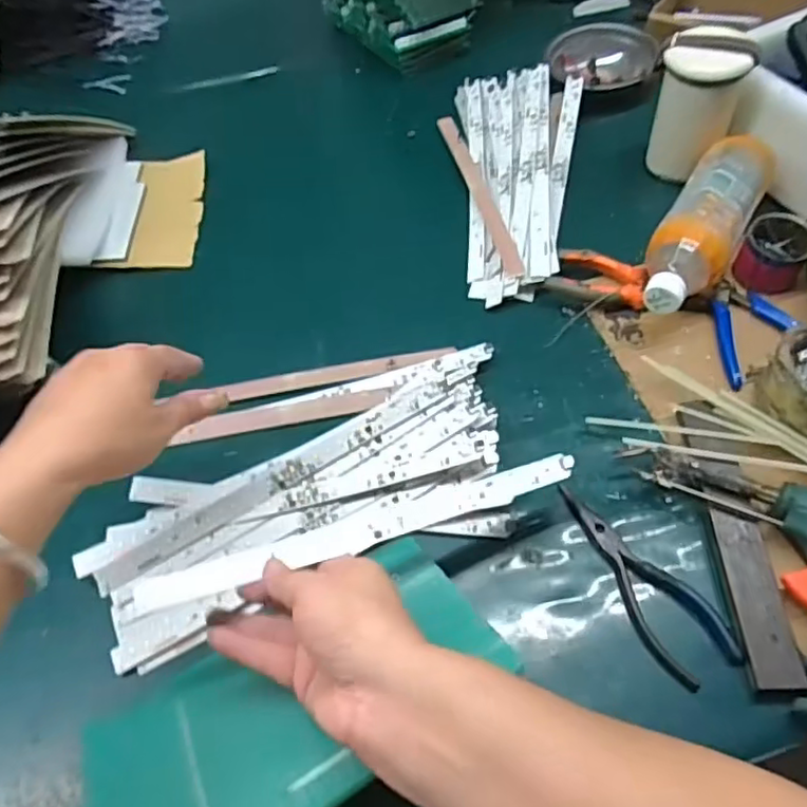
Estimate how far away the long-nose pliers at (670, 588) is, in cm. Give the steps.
Edge pixels: (559, 486), (742, 664)
True size across the view ≈ 17.5 cm
Size in the image = √((742 - 559)² + (664 - 486)²) = 255 px
Focal length ≈ 670 px
Distance = focal length × true size / size in the image = 670 × 17.5 / 255 = 46.0 cm
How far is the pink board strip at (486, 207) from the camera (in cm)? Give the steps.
Edge pixels: (445, 116), (519, 278)
True size across the view ≈ 18.5 cm
Size in the image = √((519 - 445)² + (278 - 116)²) = 178 px
Distance = focal length × true size / size in the image = 670 × 18.5 / 178 = 69.6 cm
